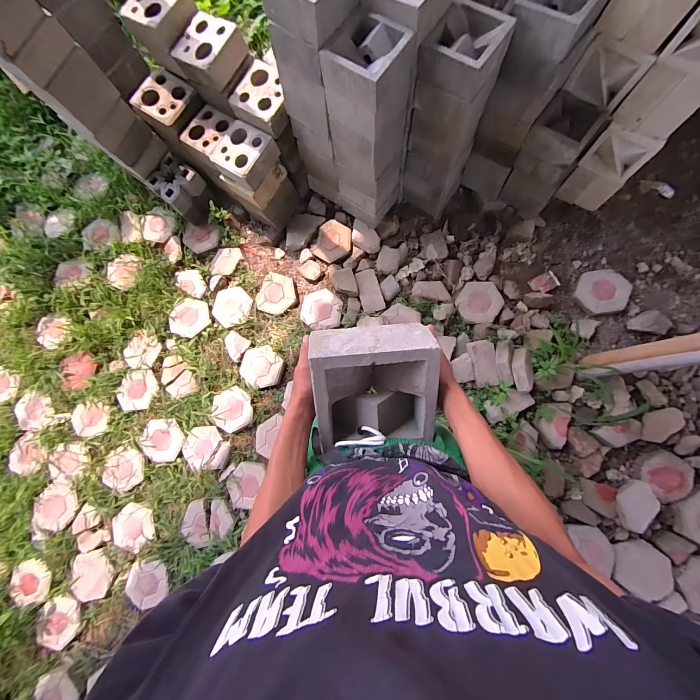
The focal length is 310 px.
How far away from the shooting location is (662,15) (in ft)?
2.823

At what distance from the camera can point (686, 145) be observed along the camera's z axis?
144.1 cm

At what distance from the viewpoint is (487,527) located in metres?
0.279

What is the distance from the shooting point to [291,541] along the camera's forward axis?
11.53 inches

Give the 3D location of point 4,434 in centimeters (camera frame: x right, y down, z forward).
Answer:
(-162.3, 39.6, 145.3)

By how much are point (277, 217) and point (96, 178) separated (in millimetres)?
1085

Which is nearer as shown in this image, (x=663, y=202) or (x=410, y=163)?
(x=410, y=163)

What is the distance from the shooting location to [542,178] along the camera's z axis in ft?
4.225

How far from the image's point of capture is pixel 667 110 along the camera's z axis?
1028 millimetres

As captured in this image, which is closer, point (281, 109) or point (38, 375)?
point (281, 109)

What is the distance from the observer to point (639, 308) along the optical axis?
1400mm

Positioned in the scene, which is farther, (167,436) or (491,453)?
(167,436)

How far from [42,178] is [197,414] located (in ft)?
4.890

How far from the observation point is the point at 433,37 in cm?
91.1

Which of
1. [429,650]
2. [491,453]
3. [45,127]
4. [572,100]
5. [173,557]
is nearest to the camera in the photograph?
[429,650]

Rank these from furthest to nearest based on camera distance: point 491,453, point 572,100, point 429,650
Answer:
point 572,100 > point 491,453 > point 429,650

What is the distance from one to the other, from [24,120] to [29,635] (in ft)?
7.994

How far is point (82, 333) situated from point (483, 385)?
1.960m

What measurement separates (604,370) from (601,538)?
71.2 centimetres

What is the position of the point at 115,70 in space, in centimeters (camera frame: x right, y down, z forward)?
(-99.4, -118.5, 131.3)

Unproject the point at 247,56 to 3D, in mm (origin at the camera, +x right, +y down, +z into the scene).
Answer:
(-383, -1096, 1158)

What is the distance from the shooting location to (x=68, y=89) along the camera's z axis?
1.094 meters

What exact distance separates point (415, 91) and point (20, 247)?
1.946m
